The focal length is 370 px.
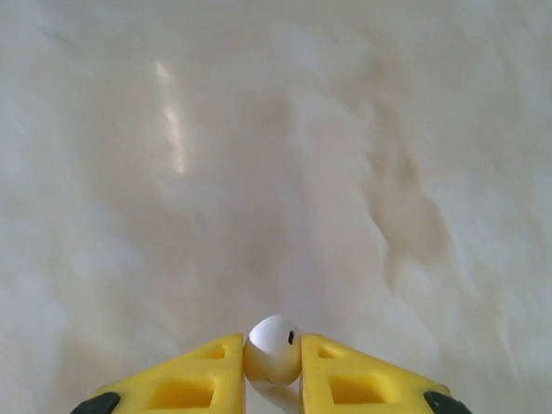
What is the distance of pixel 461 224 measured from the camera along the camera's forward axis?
13.4 cm

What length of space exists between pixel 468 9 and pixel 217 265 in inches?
4.98

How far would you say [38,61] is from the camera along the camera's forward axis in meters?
0.103

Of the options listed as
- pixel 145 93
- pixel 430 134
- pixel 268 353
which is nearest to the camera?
pixel 268 353

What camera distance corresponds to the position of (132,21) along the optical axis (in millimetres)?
109

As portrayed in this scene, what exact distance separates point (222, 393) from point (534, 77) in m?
0.154

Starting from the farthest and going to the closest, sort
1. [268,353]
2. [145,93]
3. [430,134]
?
[430,134] → [145,93] → [268,353]

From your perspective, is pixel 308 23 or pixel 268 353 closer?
pixel 268 353

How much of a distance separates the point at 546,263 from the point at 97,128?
16.8 centimetres

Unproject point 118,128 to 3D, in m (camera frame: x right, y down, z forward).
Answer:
(-0.047, -0.023, 0.108)

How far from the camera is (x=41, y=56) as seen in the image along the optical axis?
0.104 meters

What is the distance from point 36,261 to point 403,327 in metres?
0.121

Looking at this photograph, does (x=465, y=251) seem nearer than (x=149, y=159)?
No

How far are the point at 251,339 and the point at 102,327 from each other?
50mm

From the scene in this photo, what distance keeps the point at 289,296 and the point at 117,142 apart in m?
0.072

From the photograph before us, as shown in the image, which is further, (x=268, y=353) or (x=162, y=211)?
(x=162, y=211)

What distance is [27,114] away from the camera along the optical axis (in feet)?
0.337

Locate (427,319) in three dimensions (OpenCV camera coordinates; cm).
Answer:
(5.5, 4.1, 13.1)

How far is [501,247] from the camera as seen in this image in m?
0.137

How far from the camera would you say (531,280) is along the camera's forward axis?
0.141 metres

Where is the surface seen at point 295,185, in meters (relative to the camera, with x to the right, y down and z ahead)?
(0.006, -0.007, 0.120)

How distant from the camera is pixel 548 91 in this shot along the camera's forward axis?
0.141 metres

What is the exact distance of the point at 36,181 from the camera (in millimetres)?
104
